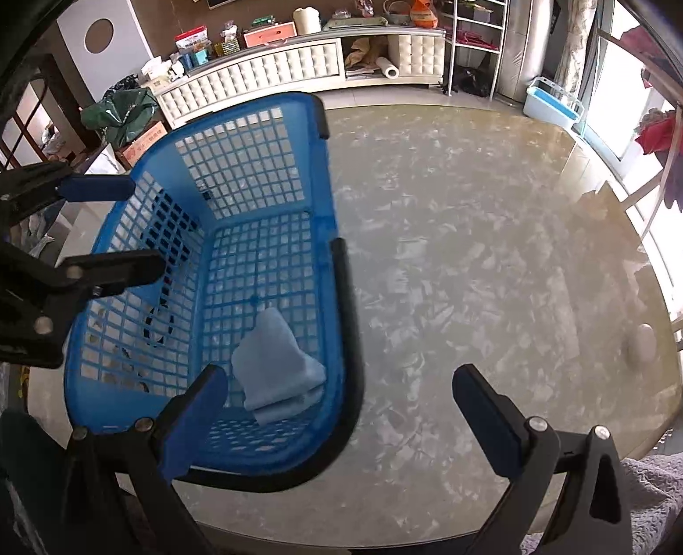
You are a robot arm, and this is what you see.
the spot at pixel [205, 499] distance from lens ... 6 inches
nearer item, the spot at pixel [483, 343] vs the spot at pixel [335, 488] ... the spot at pixel [335, 488]
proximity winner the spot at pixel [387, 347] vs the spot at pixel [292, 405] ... the spot at pixel [292, 405]
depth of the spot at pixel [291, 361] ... 8 inches
